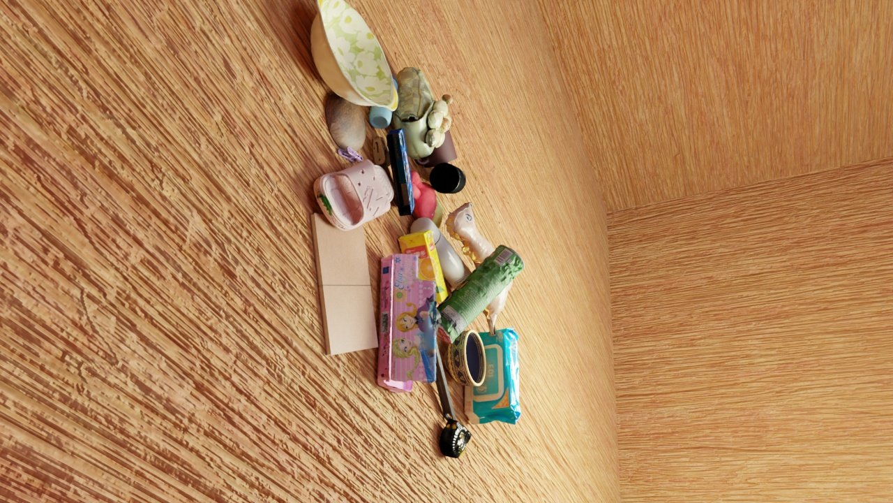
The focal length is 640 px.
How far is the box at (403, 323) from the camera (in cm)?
108.7
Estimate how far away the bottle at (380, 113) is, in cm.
120.1
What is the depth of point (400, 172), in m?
1.164
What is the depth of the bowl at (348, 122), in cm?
108.1
